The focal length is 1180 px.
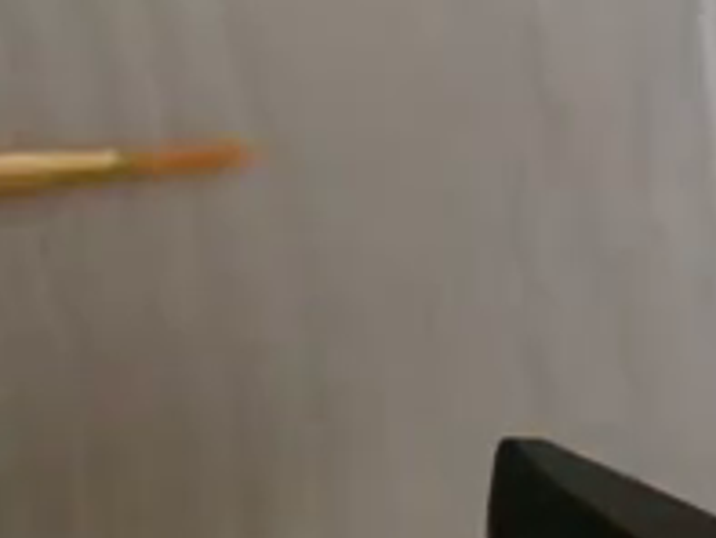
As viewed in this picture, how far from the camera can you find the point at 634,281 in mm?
145

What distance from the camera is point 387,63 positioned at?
12.8cm

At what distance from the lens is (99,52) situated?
0.113 m

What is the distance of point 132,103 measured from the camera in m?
0.115

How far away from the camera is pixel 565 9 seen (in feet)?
0.455

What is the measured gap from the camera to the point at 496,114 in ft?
0.443

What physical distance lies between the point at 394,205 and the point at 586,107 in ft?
0.088

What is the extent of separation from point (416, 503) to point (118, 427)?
36mm

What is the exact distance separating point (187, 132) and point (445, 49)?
31 millimetres

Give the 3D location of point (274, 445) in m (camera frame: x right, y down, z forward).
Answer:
(-0.009, 0.018, 0.124)

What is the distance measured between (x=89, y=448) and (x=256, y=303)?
23 millimetres

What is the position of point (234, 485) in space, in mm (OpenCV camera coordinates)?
(-13, 22, 122)

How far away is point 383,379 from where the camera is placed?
5.12 inches

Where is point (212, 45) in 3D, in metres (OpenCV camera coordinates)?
(-0.015, -0.023, 0.118)

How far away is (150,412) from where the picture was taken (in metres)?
0.117

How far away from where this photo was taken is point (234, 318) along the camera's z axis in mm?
121

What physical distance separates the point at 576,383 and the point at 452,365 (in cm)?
1.6
